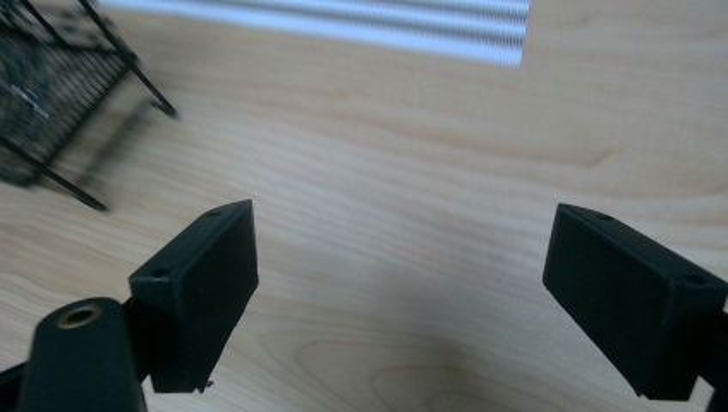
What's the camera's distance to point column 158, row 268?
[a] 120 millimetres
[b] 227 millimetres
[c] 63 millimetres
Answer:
[c] 63 millimetres
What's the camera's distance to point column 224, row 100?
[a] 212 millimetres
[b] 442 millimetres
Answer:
[a] 212 millimetres
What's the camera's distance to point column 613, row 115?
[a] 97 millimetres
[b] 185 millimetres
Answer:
[b] 185 millimetres
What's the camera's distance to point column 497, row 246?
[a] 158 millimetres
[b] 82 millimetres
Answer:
[a] 158 millimetres
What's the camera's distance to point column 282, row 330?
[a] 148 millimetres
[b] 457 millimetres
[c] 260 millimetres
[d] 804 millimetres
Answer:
[a] 148 millimetres
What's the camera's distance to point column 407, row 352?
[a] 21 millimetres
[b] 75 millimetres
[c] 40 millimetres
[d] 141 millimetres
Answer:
[d] 141 millimetres
